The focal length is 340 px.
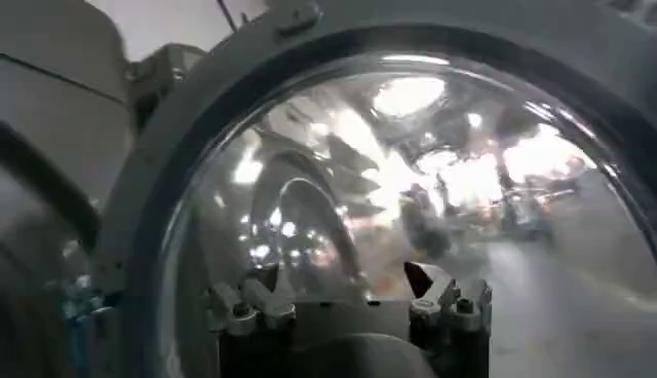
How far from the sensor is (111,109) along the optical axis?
1.549 feet

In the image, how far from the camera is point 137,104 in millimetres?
531

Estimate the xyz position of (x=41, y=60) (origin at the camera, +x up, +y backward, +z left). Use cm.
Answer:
(15.8, -40.0, 34.2)

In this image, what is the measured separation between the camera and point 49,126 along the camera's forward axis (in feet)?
1.249

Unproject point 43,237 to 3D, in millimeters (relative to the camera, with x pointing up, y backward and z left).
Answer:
(-41, -314, 267)

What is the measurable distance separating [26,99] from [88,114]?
7.1 cm

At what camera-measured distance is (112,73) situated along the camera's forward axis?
0.495 meters

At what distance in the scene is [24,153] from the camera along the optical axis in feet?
1.071

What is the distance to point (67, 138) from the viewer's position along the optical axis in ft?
1.294

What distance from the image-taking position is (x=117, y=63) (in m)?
0.510

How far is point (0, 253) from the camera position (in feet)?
0.928

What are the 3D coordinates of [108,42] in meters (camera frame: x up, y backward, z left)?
(0.227, -0.506, 0.333)

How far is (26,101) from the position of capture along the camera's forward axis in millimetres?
367

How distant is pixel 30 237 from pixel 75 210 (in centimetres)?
4.9
